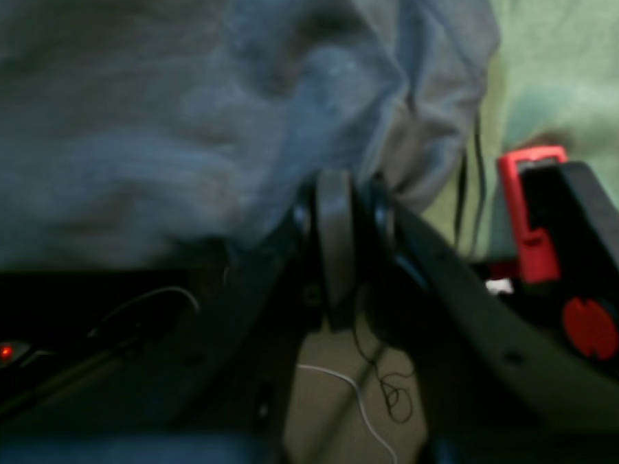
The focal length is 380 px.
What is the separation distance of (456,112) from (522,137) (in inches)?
1.69

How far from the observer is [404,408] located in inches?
35.66

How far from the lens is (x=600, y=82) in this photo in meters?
0.153

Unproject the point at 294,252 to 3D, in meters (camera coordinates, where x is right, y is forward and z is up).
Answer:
(-0.003, 0.088, -0.005)

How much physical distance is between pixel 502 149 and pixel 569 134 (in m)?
0.032

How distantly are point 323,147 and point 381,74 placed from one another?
0.106 ft

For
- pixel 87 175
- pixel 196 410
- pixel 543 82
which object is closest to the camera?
pixel 196 410

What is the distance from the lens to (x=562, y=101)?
0.494ft

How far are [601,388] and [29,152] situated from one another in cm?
15.6

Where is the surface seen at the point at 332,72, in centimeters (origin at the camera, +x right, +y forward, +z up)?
(0.8, 12.5, 5.4)

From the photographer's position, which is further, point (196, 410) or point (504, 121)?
point (504, 121)

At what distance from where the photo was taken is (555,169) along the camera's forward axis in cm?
13.0

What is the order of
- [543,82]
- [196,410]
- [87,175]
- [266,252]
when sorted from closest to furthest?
[196,410], [266,252], [87,175], [543,82]

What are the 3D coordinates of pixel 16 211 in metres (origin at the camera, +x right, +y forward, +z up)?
(-0.087, 0.124, 0.006)

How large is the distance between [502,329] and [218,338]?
0.156 ft

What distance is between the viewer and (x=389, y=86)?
0.123 metres

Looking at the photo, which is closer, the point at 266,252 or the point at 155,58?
the point at 266,252

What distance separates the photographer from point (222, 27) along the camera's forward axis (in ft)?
0.429

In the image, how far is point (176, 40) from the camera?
0.429ft

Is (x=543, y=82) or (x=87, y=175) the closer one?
(x=87, y=175)

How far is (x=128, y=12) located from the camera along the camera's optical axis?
0.129 meters

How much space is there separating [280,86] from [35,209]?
84 millimetres

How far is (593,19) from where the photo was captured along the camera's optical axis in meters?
0.158
